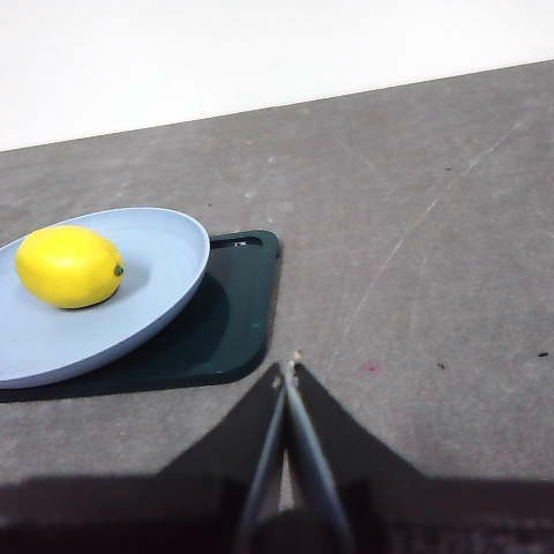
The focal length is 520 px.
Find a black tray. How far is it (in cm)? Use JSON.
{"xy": [232, 313], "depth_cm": 34.4}
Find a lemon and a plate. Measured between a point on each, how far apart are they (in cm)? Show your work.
Lemon: pixel (70, 266), depth ~ 33.9 cm
Plate: pixel (13, 339), depth ~ 35.4 cm
Gap in the image plane ~ 6.7 cm
Depth gap = 35.4 - 33.9 = 1.5 cm
Distance = sqrt(gap in the image plane**2 + depth gap**2) = sqrt(6.7**2 + 1.5**2) = 6.9 cm
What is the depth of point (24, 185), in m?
0.637
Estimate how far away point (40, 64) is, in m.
0.713
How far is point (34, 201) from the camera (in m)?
0.588
